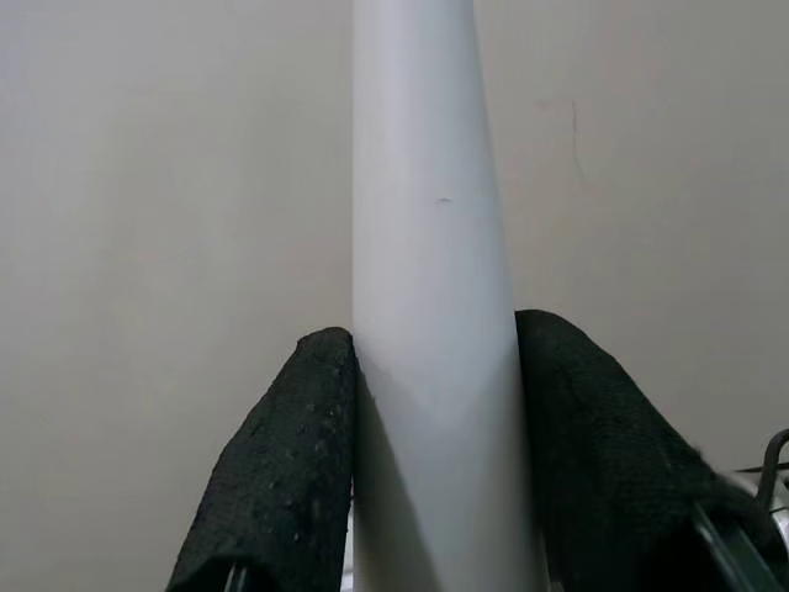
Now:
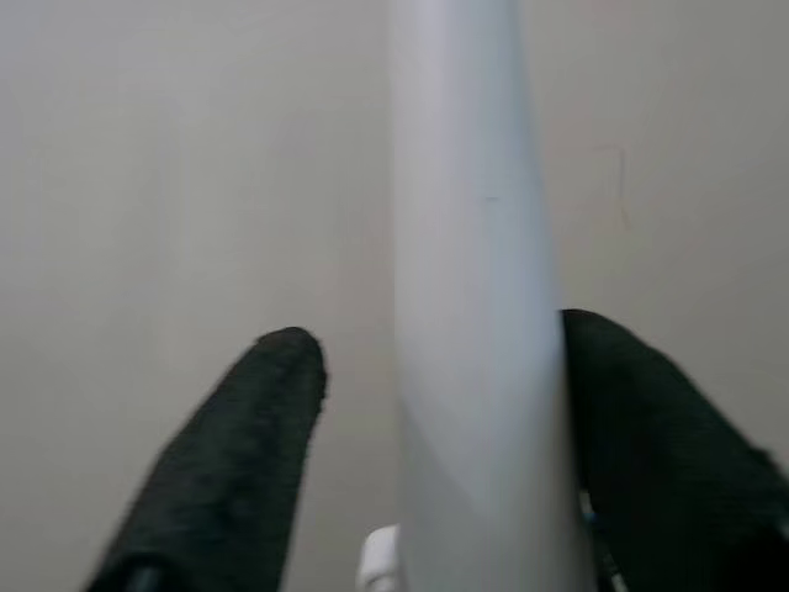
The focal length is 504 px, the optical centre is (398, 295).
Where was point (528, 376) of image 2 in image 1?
moved
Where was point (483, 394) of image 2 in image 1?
moved
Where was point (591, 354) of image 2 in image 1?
on the gripper
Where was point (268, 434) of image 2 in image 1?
on the gripper
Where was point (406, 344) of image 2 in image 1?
moved
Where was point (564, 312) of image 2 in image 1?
on the gripper
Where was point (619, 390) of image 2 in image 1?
on the gripper
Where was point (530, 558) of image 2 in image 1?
moved
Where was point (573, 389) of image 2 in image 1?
on the gripper
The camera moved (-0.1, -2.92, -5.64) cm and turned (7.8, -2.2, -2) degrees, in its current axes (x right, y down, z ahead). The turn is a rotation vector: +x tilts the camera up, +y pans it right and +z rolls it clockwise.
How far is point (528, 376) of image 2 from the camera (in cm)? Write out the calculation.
In image 1: it moved, so can't triangulate
Depth by eye ~ 8.3 cm
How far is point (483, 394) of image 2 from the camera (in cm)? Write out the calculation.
In image 1: it moved, so can't triangulate
Depth by eye ~ 8.1 cm
